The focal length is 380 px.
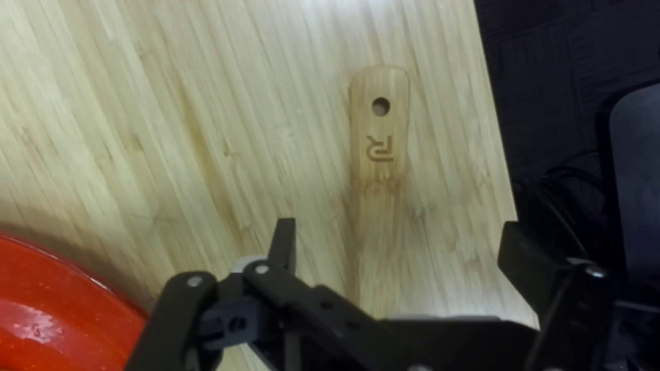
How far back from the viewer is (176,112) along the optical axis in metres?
0.17

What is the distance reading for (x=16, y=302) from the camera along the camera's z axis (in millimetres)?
187

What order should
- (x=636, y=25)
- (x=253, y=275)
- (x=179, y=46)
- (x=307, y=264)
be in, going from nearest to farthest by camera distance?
(x=253, y=275) < (x=179, y=46) < (x=307, y=264) < (x=636, y=25)

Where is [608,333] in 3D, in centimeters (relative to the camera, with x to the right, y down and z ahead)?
(6.2, 3.2, 8.4)

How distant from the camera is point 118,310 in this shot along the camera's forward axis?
0.17 m

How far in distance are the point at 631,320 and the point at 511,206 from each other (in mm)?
72

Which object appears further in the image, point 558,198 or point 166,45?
point 558,198

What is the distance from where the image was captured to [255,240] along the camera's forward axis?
184 mm

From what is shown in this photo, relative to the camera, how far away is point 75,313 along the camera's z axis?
183 mm

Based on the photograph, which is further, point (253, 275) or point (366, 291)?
point (366, 291)

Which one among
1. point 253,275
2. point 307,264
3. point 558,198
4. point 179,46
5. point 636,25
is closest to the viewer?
point 253,275

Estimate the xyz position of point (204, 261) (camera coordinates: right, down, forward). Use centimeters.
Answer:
(-6.2, 3.7, 18.8)

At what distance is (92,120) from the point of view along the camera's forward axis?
172 mm

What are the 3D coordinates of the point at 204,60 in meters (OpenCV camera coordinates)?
(-0.054, -0.055, 0.164)

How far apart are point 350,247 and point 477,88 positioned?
9.2cm

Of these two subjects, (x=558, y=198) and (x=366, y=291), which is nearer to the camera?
(x=366, y=291)

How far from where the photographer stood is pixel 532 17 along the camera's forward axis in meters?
0.95

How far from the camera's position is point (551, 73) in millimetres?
982

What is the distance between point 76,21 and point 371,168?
0.14m

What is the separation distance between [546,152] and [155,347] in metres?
1.15

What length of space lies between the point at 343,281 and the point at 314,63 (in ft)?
0.34

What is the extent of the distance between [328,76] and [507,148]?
3.287 feet

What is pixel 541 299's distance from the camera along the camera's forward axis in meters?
0.13
